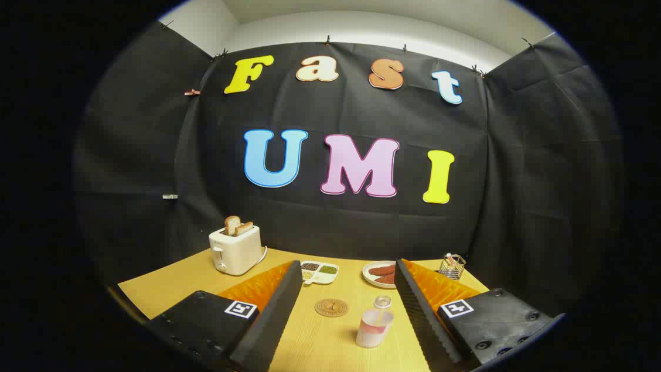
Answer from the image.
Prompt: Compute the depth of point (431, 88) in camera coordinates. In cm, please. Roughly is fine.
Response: 77 cm

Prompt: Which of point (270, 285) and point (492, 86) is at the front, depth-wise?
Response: Point (270, 285)

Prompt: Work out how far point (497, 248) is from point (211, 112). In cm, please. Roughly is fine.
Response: 174 cm

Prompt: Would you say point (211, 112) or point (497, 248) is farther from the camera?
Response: Point (211, 112)

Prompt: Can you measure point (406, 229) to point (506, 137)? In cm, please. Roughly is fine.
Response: 77 cm

